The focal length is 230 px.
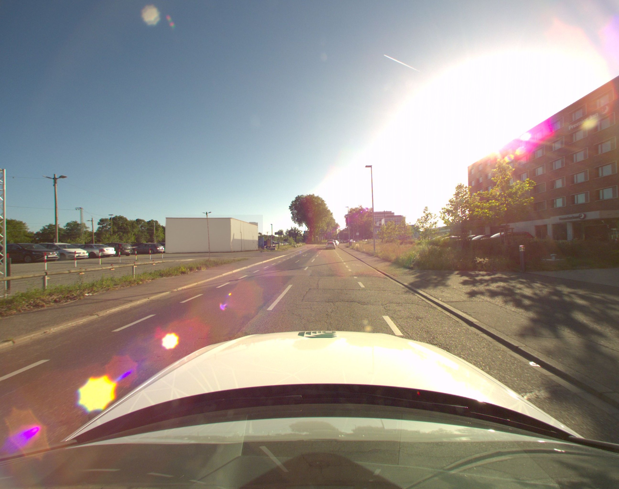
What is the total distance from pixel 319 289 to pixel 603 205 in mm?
44632

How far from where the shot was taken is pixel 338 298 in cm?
605

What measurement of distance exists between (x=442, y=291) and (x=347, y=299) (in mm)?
2981

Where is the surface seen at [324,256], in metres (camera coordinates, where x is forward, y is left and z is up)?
(21.06, -0.96, -1.20)

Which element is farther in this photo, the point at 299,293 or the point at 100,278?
the point at 100,278

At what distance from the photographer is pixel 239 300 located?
19.6ft

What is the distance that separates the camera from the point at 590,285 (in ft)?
21.4

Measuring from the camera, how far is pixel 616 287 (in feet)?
20.3

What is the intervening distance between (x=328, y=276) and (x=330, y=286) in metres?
2.13

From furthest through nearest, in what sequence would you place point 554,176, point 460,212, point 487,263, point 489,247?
point 554,176
point 460,212
point 489,247
point 487,263

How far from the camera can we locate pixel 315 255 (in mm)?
21832

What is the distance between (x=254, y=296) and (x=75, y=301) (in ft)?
16.4

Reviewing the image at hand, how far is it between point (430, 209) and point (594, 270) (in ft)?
77.6

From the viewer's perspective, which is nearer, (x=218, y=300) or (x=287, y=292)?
(x=218, y=300)

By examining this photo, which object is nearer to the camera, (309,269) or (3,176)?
(3,176)

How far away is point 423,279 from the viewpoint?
870 cm

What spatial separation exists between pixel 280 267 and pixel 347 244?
3819 centimetres

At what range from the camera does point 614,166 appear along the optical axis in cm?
2903

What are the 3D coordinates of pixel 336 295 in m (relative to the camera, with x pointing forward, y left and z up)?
(6.29, -0.62, -1.41)

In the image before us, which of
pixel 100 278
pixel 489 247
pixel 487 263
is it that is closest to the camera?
pixel 100 278

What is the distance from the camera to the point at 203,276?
35.4 ft

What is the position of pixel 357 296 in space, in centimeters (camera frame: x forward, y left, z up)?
(619, -118, -142)

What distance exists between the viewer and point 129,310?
5.70 metres
